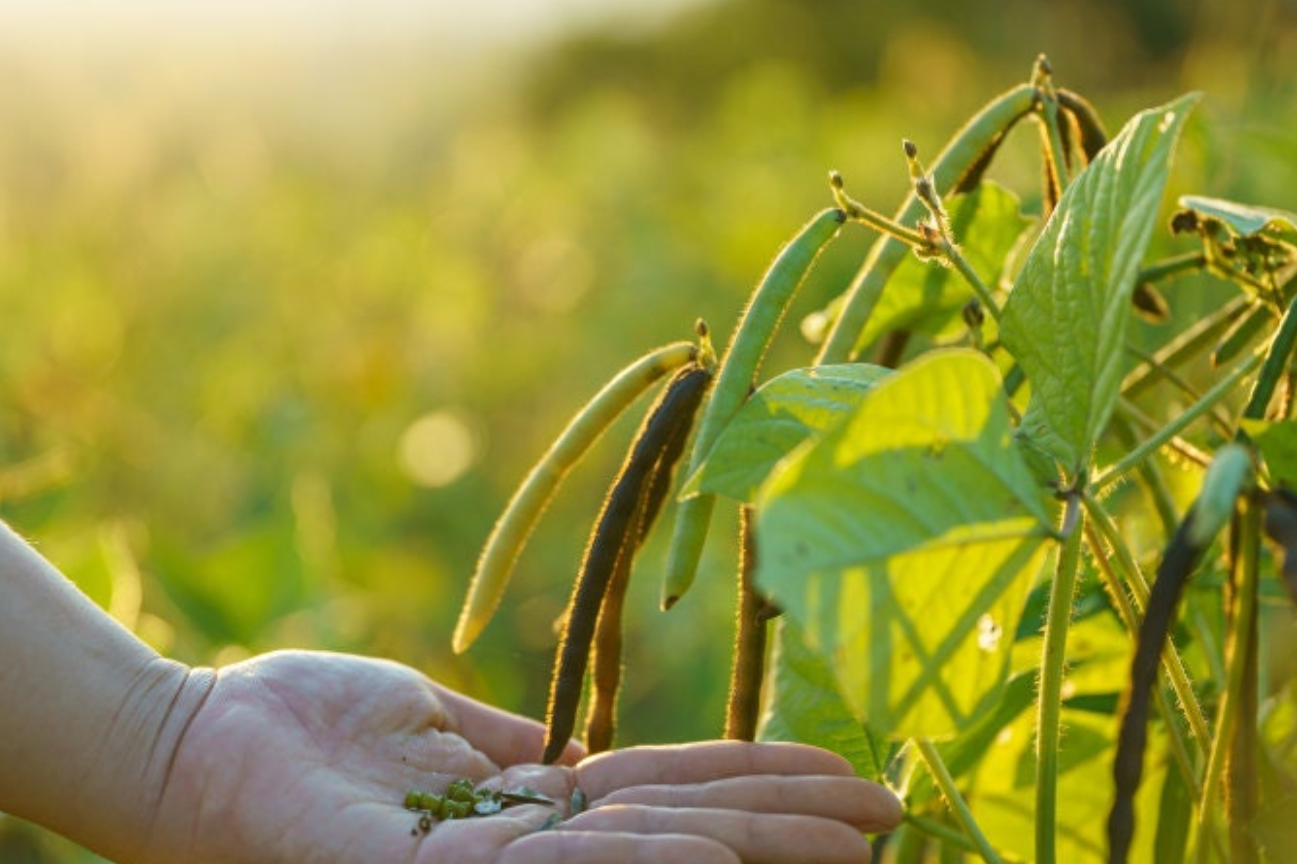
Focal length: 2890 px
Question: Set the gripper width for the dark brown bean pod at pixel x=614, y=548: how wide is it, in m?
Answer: 0.009 m

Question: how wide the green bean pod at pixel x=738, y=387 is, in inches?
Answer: 0.4 in

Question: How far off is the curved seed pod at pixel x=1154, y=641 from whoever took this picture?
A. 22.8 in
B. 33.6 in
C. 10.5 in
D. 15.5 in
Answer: A.

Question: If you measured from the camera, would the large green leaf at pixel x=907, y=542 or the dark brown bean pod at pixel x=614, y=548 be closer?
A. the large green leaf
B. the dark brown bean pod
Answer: A.

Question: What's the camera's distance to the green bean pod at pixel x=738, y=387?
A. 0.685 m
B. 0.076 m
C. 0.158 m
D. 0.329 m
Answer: A.

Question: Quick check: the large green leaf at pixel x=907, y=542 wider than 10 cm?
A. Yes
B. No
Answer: B.

